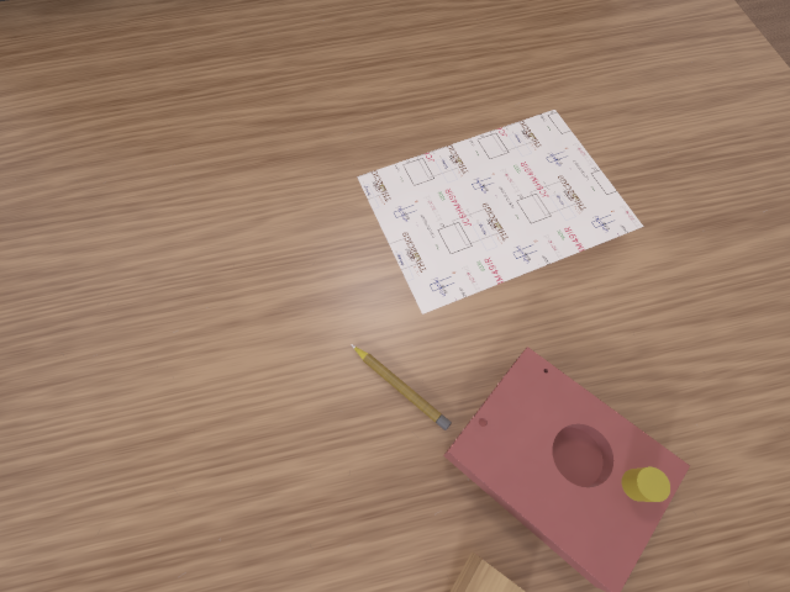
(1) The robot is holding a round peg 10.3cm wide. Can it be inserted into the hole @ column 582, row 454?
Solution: No
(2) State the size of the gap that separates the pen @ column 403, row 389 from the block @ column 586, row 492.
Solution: 1.2cm
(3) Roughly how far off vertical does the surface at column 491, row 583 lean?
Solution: 90 degrees
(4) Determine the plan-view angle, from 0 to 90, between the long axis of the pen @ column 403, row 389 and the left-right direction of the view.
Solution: 41 degrees
